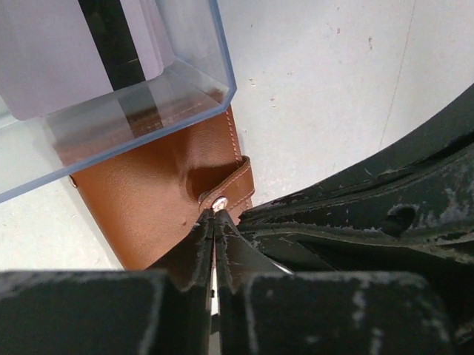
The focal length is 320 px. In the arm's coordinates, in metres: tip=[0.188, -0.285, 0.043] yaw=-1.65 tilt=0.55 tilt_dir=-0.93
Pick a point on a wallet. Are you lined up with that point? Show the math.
Wallet: at (147, 190)
Going straight down, the gripper lands at: (199, 198)
Error right in the image ~ -0.025 m
Error up in the image ~ 0.010 m
Image right, in the arm's axes = (cos(yaw), sin(yaw)) = (cos(-1.65), sin(-1.65)) = (-0.079, -0.997)
Image up, in the arm's axes = (-sin(yaw), cos(yaw)) = (0.997, -0.079)
Move = error right * image right + error up * image up = -0.025 * (-0.079, -0.997) + 0.010 * (0.997, -0.079) = (0.012, 0.024) m
Goal = tip + move = (0.188, -0.285) + (0.012, 0.024) = (0.200, -0.261) m
Length of the move = sqrt(0.012**2 + 0.024**2) = 0.027 m
Lined up (within 0.02 m)? 0.027 >= 0.02, so no
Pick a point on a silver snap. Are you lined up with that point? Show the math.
Silver snap: at (221, 200)
Going straight down, the gripper lands at: (199, 198)
Error right in the image ~ 0.011 m
Error up in the image ~ -0.003 m
Image right, in the arm's axes = (cos(yaw), sin(yaw)) = (cos(-1.65), sin(-1.65)) = (-0.079, -0.997)
Image up, in the arm's axes = (-sin(yaw), cos(yaw)) = (0.997, -0.079)
Move = error right * image right + error up * image up = 0.011 * (-0.079, -0.997) + (-0.003) * (0.997, -0.079) = (-0.004, -0.011) m
Goal = tip + move = (0.188, -0.285) + (-0.004, -0.011) = (0.184, -0.296) m
Length of the move = sqrt((-0.004)**2 + (-0.011)**2) = 0.012 m
Lined up (within 0.02 m)? 0.012 < 0.02, so yes
